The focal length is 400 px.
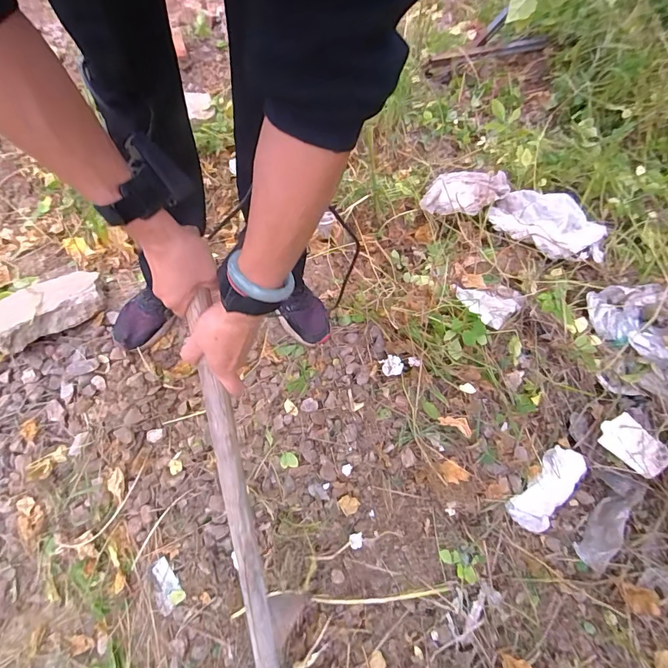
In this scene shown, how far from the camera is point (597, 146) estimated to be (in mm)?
1066

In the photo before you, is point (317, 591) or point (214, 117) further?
point (214, 117)

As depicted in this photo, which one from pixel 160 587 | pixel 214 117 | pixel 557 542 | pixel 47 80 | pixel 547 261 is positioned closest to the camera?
pixel 47 80

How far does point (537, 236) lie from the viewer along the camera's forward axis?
3.247ft

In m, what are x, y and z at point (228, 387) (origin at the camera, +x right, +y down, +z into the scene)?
(-0.123, 0.062, 0.459)

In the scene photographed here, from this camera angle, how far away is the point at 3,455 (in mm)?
703

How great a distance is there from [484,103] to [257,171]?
1.291 metres

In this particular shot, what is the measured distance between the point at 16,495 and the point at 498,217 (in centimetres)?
121.8

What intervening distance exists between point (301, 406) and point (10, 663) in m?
0.610

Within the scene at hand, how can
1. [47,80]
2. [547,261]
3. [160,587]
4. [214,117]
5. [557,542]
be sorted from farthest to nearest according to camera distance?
[214,117] > [547,261] > [557,542] > [160,587] > [47,80]

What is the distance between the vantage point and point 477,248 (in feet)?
3.317

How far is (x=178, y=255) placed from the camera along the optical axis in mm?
401

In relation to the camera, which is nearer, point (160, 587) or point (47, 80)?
point (47, 80)

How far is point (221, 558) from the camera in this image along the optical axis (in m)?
0.696

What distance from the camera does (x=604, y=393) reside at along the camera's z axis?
2.625 feet

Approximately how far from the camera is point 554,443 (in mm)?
790

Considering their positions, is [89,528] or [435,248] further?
[435,248]

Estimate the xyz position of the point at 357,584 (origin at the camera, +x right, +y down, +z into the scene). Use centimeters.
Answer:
(4.0, 43.8, 70.7)

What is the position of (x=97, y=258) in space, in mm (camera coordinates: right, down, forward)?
(-597, -190, 988)

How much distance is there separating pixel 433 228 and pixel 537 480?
62.5cm

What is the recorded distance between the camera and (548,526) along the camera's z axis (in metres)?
0.755

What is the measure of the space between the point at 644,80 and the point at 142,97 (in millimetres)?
1268

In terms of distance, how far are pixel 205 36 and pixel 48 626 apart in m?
1.646
